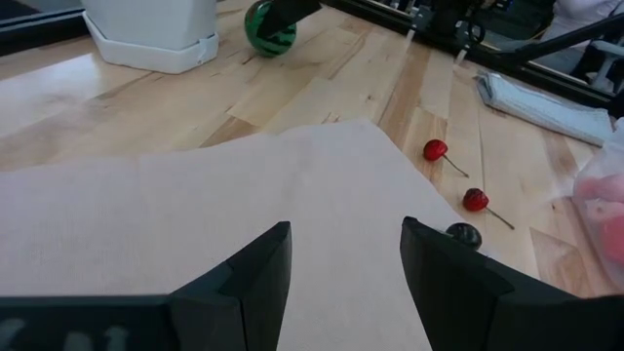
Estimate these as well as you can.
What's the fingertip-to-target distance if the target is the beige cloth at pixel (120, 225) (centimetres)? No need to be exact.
15 cm
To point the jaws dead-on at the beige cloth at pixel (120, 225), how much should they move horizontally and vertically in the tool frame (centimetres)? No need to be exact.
left 13 cm, down 4 cm
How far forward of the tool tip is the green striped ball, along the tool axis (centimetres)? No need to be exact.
32 cm
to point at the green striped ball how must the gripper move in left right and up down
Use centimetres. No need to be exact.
left 7 cm, up 8 cm
